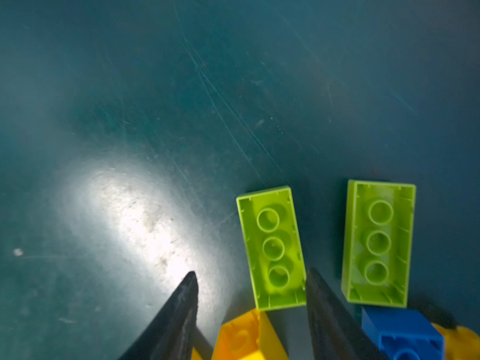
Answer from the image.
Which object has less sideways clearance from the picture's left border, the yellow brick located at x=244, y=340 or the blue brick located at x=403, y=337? the yellow brick
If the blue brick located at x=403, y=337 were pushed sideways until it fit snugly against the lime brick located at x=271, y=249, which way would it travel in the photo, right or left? left
